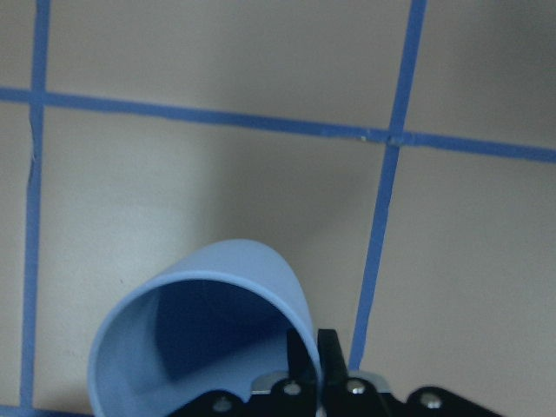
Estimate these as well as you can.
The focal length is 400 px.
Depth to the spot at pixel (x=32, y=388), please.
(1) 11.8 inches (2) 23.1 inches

(1)

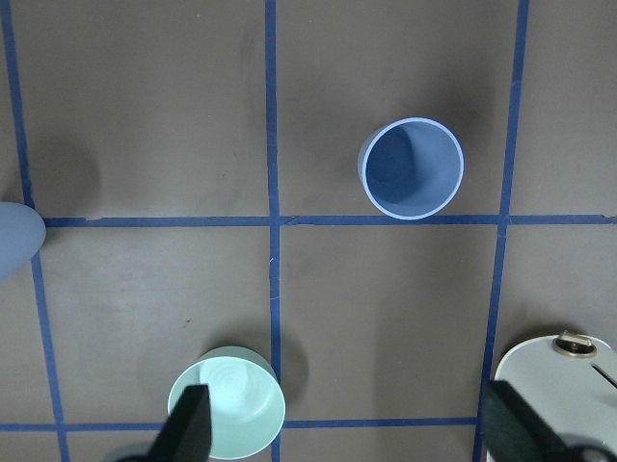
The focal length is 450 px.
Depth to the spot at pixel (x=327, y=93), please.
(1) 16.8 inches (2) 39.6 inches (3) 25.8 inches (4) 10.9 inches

(1)

